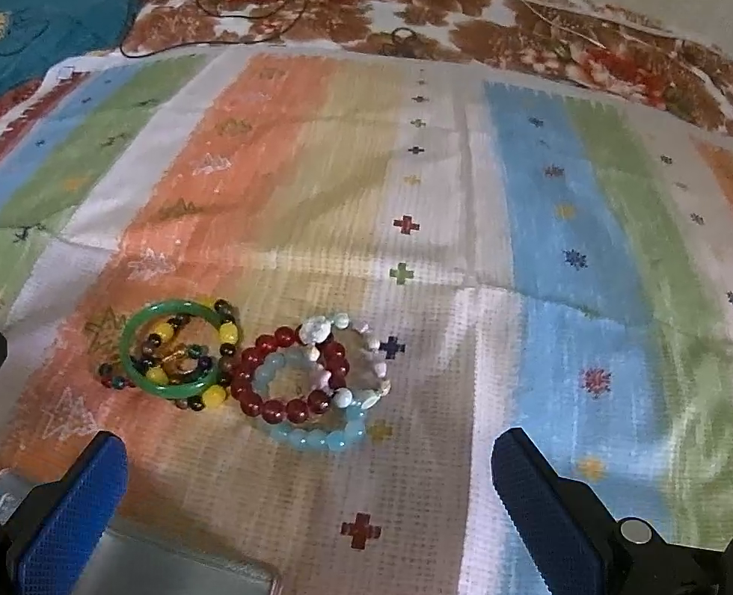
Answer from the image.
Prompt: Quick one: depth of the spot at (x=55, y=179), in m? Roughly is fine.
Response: 0.39 m.

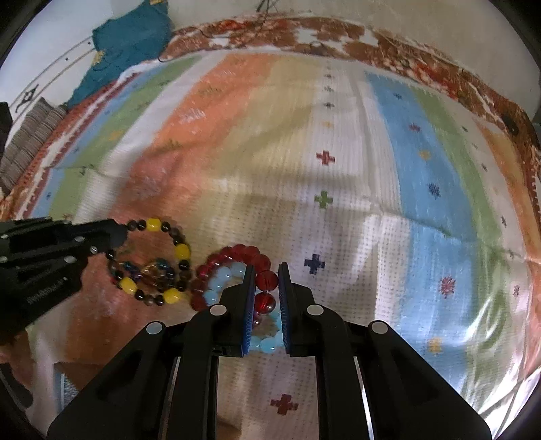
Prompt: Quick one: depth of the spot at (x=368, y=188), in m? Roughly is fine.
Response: 0.18 m.

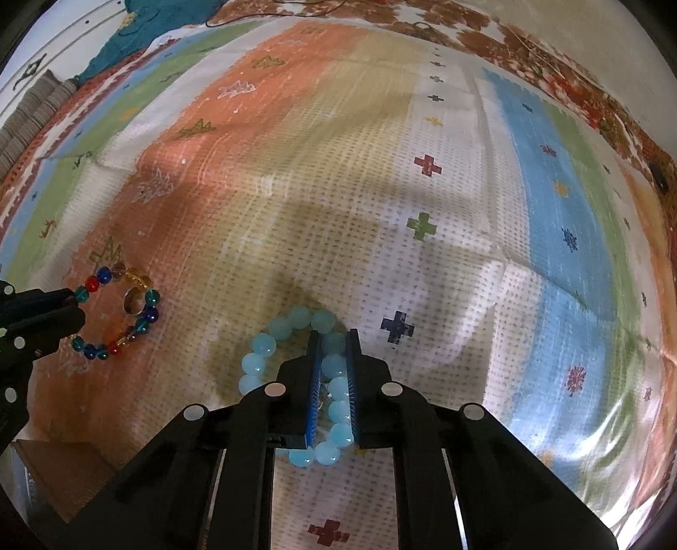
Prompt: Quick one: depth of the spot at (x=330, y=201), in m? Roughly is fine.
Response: 0.15 m.

